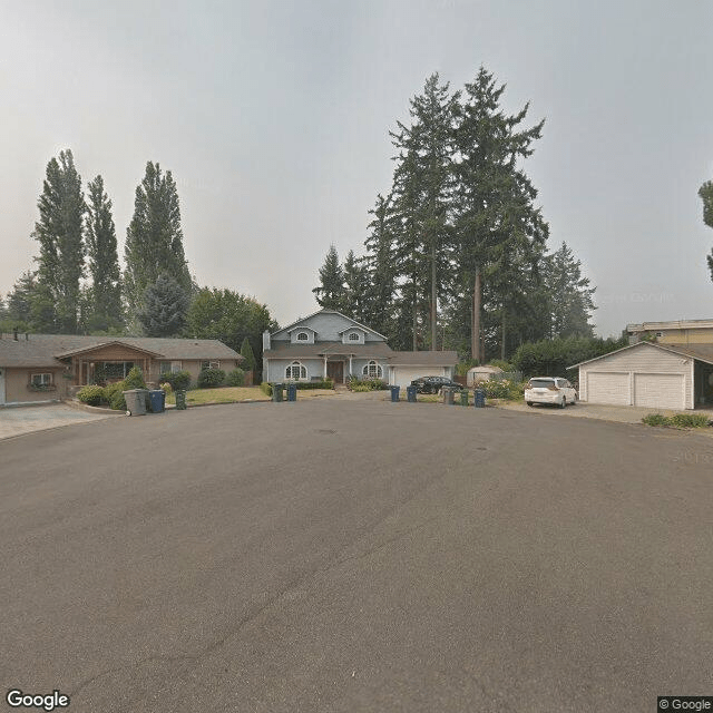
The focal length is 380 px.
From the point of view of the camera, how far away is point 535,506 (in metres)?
6.47

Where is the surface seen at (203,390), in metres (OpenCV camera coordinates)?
(-12.62, 2.80, 31.31)

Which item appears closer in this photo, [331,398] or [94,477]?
[94,477]

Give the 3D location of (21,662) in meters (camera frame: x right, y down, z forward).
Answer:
(-2.68, 2.45, 3.04)

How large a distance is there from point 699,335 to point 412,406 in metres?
25.6

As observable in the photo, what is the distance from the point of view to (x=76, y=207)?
169 ft

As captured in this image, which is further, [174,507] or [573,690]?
[174,507]

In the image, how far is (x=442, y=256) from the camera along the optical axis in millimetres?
43562

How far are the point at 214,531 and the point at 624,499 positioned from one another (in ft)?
23.0

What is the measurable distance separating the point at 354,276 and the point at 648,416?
4263 cm

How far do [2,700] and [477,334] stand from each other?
40.1 meters

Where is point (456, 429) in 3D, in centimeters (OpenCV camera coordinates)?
(369, 270, 1407)

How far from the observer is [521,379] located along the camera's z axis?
1364 inches

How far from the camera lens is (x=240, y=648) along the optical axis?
3.22 m

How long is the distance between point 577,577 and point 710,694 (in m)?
1.53

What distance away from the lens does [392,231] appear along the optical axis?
158 ft

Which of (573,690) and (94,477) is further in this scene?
(94,477)

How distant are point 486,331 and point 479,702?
55.0 meters

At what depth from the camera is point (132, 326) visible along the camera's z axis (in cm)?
6362

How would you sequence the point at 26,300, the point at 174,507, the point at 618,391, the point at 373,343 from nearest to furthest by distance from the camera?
the point at 174,507 → the point at 618,391 → the point at 373,343 → the point at 26,300

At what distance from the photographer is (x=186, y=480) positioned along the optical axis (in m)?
7.97

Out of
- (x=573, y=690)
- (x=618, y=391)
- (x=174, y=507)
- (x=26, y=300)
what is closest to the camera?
(x=573, y=690)

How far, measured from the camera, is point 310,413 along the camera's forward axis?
59.3ft
